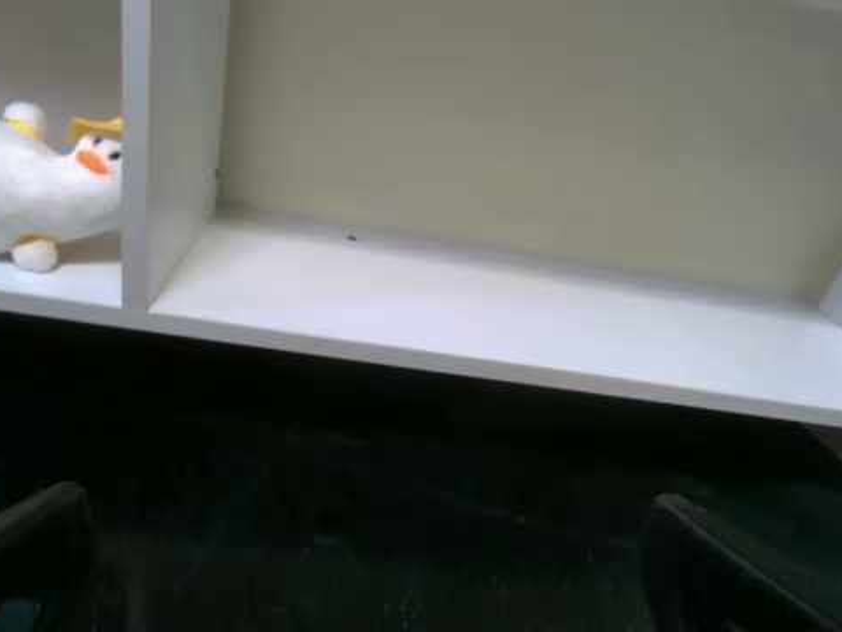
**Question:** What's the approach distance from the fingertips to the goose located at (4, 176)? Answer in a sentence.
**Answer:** The goose located at (4, 176) lies ahead of the gripper tips, along the gripper axis, by 22.7 centimetres.

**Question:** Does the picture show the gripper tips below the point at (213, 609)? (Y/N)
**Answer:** N.

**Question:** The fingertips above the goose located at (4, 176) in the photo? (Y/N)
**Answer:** N.

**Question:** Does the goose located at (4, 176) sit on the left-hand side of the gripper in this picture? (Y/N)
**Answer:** Y.

